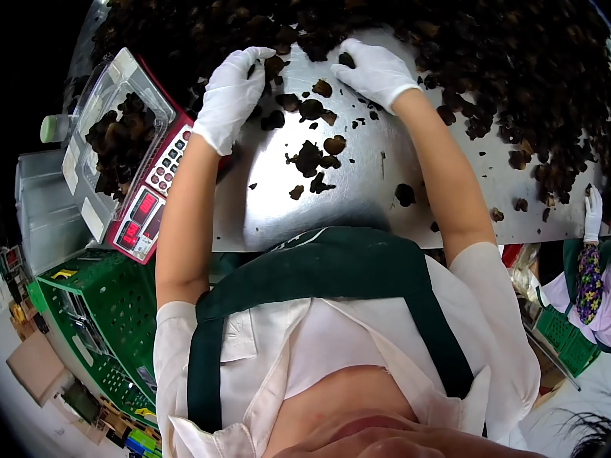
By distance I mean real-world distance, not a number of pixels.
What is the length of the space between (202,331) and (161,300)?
0.371 feet

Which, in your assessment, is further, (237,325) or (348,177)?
(348,177)

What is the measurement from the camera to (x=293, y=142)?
350 millimetres

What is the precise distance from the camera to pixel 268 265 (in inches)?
9.79

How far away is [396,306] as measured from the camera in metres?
0.194

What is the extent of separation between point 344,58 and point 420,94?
11.6 cm

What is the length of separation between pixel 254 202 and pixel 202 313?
0.218 metres

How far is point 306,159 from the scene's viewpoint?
354mm

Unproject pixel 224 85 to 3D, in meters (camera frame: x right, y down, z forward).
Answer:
(-0.096, -0.167, 0.224)

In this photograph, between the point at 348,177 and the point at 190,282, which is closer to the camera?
the point at 190,282

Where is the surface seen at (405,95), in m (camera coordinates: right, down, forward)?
(0.122, -0.166, 0.238)

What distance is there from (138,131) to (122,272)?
33.0cm

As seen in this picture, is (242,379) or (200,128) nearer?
(242,379)

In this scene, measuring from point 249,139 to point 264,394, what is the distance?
0.346 m

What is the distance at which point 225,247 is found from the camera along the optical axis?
0.417m

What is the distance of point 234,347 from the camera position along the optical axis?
18.2cm

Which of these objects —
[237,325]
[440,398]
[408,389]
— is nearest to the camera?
[440,398]

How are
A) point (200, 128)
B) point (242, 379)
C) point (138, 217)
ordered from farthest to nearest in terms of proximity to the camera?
point (138, 217)
point (200, 128)
point (242, 379)

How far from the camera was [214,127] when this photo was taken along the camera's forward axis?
0.232 m

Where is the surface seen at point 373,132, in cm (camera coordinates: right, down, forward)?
(10.4, -15.2, 33.4)

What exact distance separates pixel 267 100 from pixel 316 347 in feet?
1.147

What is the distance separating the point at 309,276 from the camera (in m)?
0.221

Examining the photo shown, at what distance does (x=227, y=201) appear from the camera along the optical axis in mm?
393
